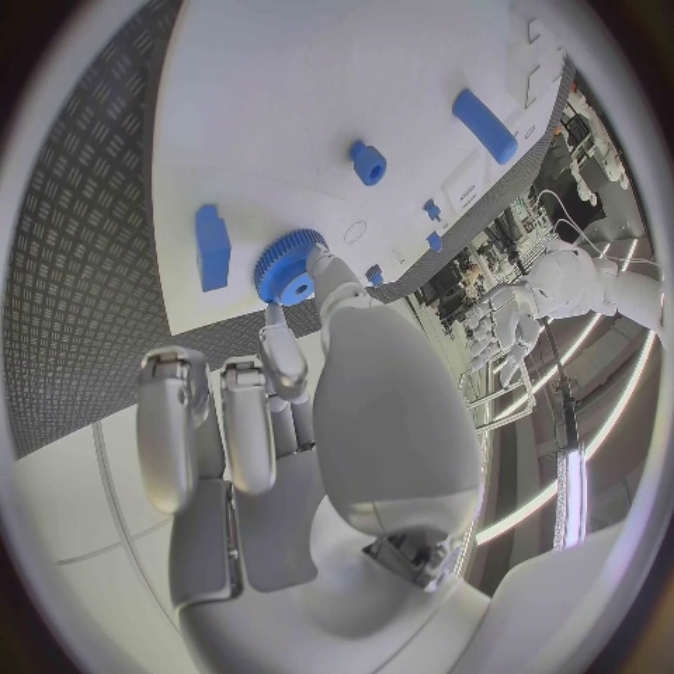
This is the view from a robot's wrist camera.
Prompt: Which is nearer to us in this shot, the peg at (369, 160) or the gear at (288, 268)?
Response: the peg

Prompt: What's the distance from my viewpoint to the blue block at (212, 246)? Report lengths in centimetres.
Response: 6.5 centimetres

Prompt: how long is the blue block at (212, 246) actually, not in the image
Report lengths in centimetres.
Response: 3.4 centimetres

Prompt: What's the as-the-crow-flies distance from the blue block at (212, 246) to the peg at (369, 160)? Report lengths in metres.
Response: 0.073 metres

